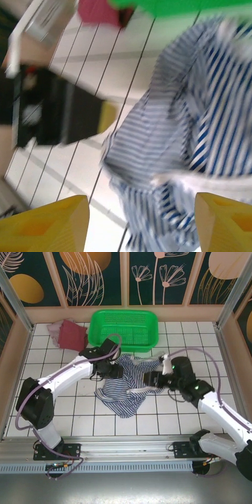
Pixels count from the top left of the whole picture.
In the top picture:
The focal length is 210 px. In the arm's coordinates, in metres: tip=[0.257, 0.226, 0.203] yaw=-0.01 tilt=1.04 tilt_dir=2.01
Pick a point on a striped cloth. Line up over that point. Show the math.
Striped cloth: at (220, 105)
Spot straight below the gripper: (242, 213)
Offset right in the image ~ 0.007 m (measured in the arm's xy plane; from this camera angle, the point appears left of the landing spot)
Offset up in the image ~ 0.127 m
Image right, in the arm's axes = (cos(yaw), sin(yaw)) = (cos(-0.01), sin(-0.01)) = (1.000, -0.010)
Image up, in the arm's axes = (-sin(yaw), cos(yaw)) = (0.010, 1.000)
Move = offset right * image right + offset up * image up = 0.007 * (1.000, -0.010) + 0.127 * (0.010, 1.000) = (0.008, 0.127) m
New position = tip + move = (0.257, 0.226) + (0.008, 0.127) = (0.265, 0.353) m
Length of the move = sqrt(0.008**2 + 0.127**2) = 0.127 m
Lined up to begin with (within 0.02 m)? 0.127 >= 0.02, so no
